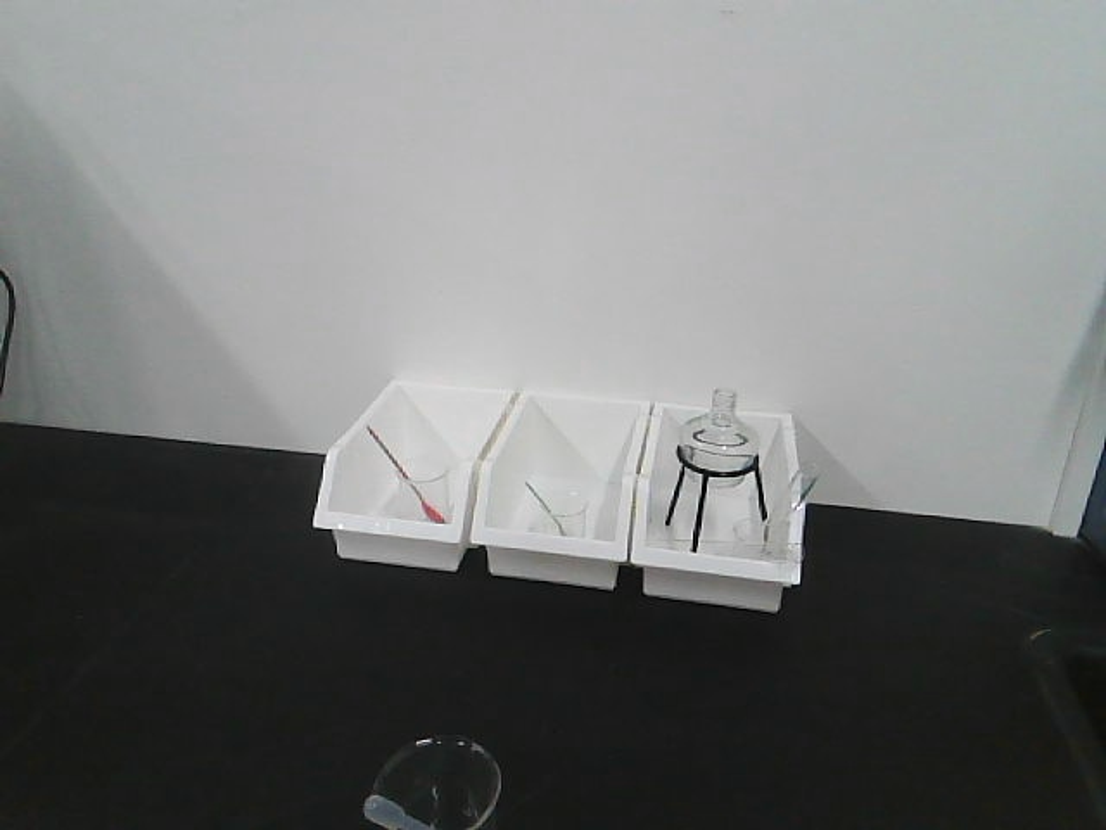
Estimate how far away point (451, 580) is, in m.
0.866
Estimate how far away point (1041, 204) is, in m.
0.819
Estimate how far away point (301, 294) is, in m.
1.017
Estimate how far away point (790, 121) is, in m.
0.840
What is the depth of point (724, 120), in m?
0.846
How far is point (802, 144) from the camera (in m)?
0.845
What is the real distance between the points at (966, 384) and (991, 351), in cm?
4.2
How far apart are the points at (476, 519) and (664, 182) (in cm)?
39.8
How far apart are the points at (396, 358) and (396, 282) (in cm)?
9.5
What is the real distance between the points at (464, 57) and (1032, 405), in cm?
69.8
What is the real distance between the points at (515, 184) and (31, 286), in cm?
64.9
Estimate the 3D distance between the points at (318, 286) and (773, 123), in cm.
53.9
